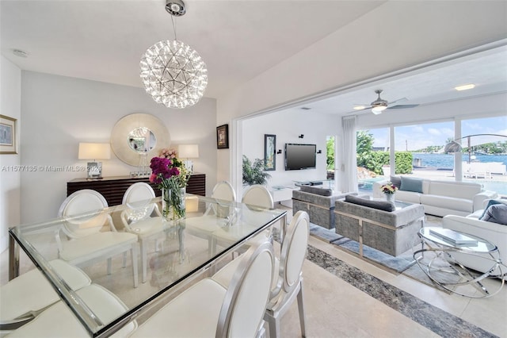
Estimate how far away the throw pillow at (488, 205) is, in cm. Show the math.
Edge pixels: (478, 218), (502, 202)
Real span ≈ 39.4 cm
Span in pixels = √((502 − 478)² + (218 − 202)²) = 29 px
Focal length ≈ 200 px
Depth = focal length × real span ÷ span in pixels = 200 × 39.4 ÷ 29 = 271.7 cm
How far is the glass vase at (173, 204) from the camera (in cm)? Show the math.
Edge pixels: (175, 188), (174, 220)
Real span ≈ 30.8 cm
Span in pixels = √((175 − 174)² + (220 − 188)²) = 32 px
Depth = focal length × real span ÷ span in pixels = 200 × 30.8 ÷ 32 = 192.5 cm
